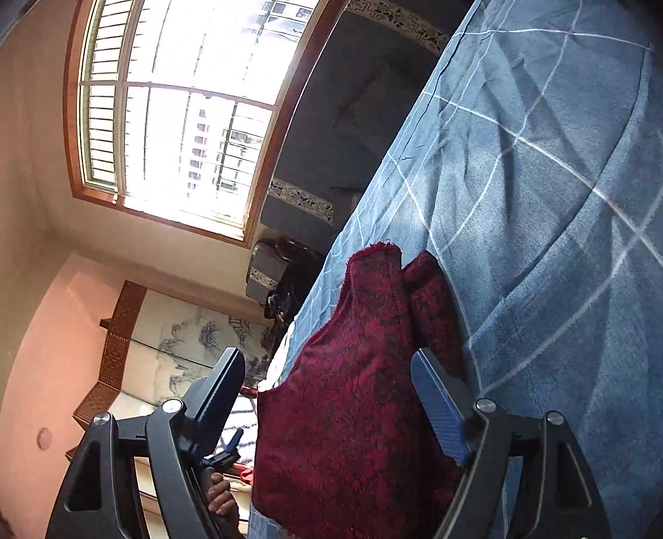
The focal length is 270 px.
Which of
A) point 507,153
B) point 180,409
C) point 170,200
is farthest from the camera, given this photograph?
point 170,200

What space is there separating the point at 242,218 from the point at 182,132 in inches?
31.11

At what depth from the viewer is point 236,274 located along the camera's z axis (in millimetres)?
2120

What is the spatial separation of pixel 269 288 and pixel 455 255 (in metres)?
1.798

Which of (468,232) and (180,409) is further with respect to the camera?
(468,232)

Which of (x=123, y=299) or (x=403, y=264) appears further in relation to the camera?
(x=123, y=299)

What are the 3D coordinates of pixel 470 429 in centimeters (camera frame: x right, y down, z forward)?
(4.4, 4.9, 6.5)

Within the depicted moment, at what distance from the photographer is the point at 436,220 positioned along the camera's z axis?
9.24 inches

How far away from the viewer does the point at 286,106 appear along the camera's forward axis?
1.167 m

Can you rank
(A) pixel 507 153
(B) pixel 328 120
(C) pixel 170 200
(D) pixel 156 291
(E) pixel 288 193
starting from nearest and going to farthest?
(A) pixel 507 153 → (B) pixel 328 120 → (E) pixel 288 193 → (C) pixel 170 200 → (D) pixel 156 291

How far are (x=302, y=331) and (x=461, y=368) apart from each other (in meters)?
0.484

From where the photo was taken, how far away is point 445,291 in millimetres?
180

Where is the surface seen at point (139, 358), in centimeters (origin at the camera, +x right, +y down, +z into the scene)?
(-166.0, 75.0, 179.7)

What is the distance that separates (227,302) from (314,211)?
4.498ft

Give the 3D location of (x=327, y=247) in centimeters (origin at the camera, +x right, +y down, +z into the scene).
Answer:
(-2.4, -13.0, 155.5)

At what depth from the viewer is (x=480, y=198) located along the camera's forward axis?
0.594 feet

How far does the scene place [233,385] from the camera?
93mm

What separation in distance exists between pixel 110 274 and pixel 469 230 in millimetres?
2860

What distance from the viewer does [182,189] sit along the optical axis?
173.5 cm

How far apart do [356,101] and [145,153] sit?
1575 millimetres

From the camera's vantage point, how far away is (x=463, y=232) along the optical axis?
0.194m

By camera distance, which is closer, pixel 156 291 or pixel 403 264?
pixel 403 264

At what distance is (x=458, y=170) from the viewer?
0.218 meters
